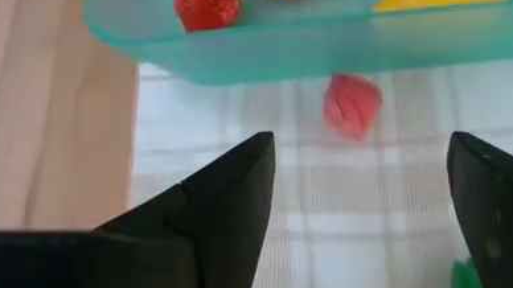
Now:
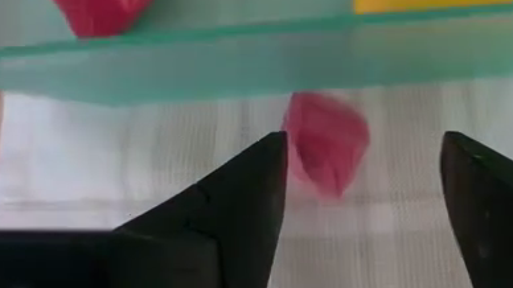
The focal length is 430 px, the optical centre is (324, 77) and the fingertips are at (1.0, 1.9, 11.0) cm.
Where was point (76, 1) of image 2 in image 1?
[196, 16]
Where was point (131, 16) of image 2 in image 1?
[228, 26]
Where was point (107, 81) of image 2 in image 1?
[209, 63]
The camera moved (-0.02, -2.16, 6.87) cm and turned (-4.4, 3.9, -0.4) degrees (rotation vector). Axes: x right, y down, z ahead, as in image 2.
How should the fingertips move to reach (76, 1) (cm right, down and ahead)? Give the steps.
In image 1: (196, 16)
Lens distortion: small
Corrected for the turn = (196, 16) rotated by (4.4, -3.9, 0.4) degrees = (162, -21)
Shift in x = 162 − 76 = 86 px
Pixels from centre = 162 − 324 = -162 px
Depth = (focal length × move right − pixels from centre × move ahead) / shift = (430 × (-0.02) − (-162) × 6.87) / 86 = (-8.6 − (-1112.94)) / 86 = 1104.34 / 86 = 12.8 cm
Right of the camera = (x − centre x) × depth / focal length = (76 − 324) × 12.8 / 430 = -7.4 cm
Down from the camera = (y − centre y) × depth / focal length = (1 − 77) × 12.8 / 430 = -2.3 cm
Offset = (right, down, depth) − fingertips = (-7.4, -2.3, 12.8) − (1.0, 1.9, 11.0) = (-8.4, -4.2, 1.8) cm
Between the fingers? no
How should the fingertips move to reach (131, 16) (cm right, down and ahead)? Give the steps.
In image 1: (228, 26)
Lens distortion: small
Corrected for the turn = (228, 26) rotated by (4.4, -3.9, 0.4) degrees = (196, -10)
Shift in x = 196 − 131 = 65 px
Pixels from centre = 196 − 324 = -128 px
Depth = (focal length × move right − pixels from centre × move ahead) / shift = (430 × (-0.02) − (-128) × 6.87) / 65 = (-8.6 − (-879.36)) / 65 = 870.76 / 65 = 13.4 cm
Right of the camera = (x − centre x) × depth / focal length = (131 − 324) × 13.4 / 430 = -6.0 cm
Down from the camera = (y − centre y) × depth / focal length = (16 − 77) × 13.4 / 430 = -1.9 cm
Offset = (right, down, depth) − fingertips = (-6.0, -1.9, 13.4) − (1.0, 1.9, 11.0) = (-7.0, -3.8, 2.4) cm
Between the fingers? no
